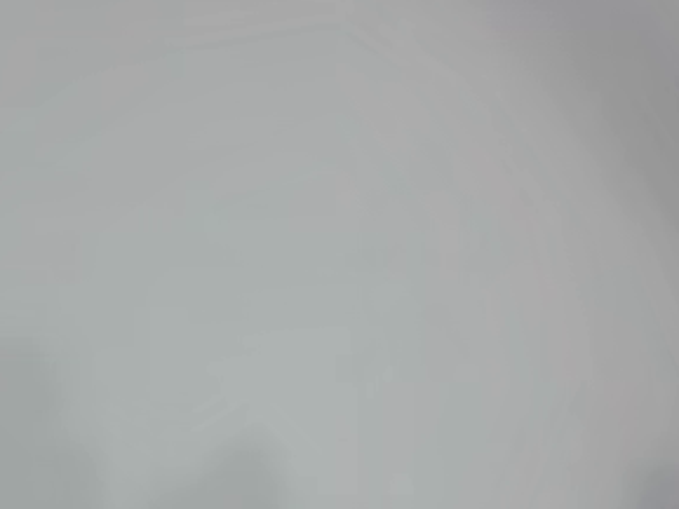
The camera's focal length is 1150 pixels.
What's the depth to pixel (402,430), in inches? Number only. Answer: 15.1
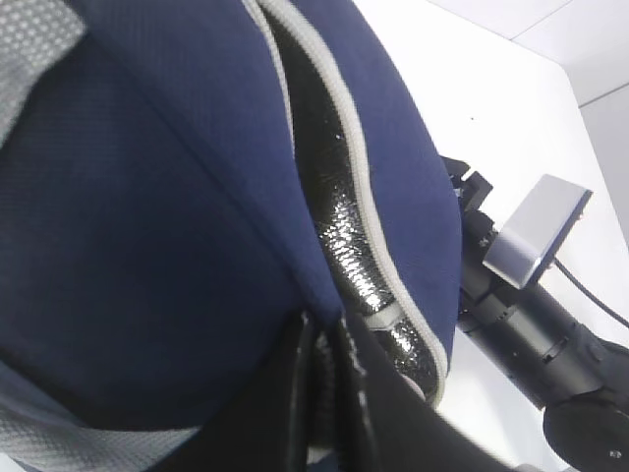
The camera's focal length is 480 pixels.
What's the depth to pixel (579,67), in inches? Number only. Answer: 31.0
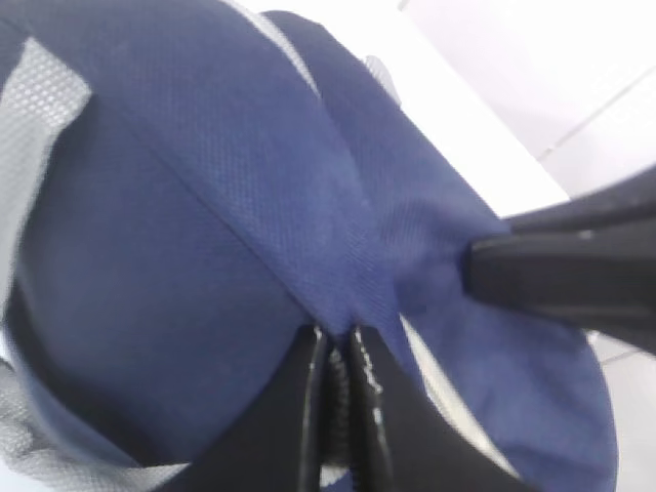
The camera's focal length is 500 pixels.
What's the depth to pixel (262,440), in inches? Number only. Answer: 2.9
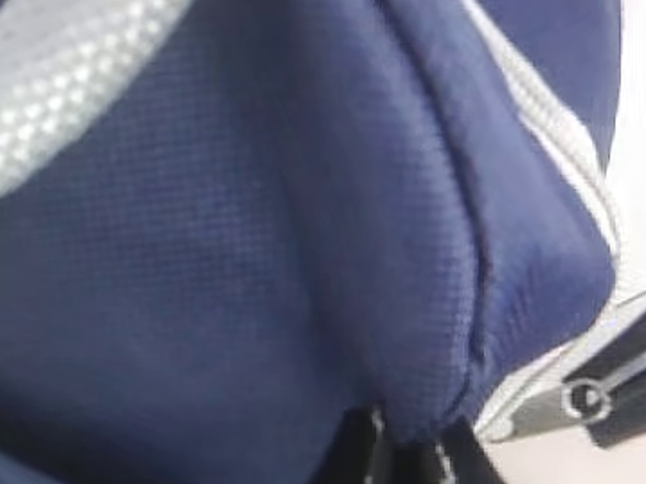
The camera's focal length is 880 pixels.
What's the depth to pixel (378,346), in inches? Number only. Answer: 4.4
